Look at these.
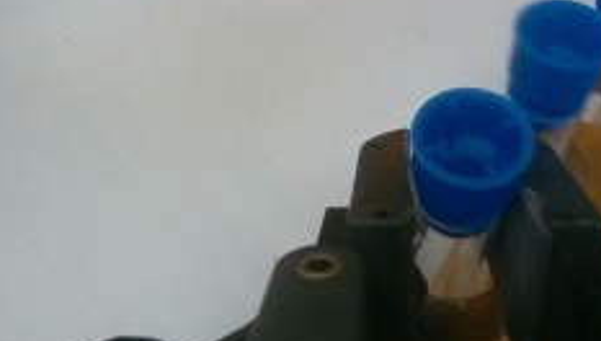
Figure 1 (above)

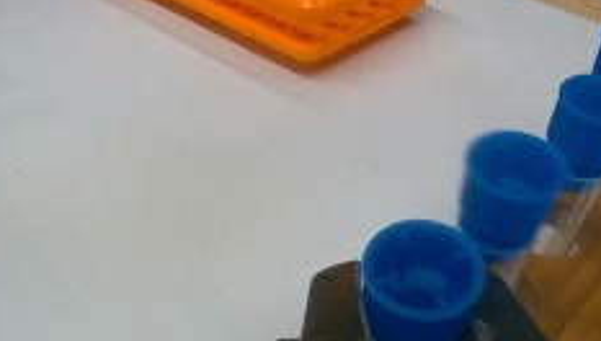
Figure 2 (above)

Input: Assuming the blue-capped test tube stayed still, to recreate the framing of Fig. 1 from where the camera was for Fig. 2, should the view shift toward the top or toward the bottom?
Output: Toward the bottom.
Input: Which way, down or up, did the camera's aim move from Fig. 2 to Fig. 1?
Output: Down.
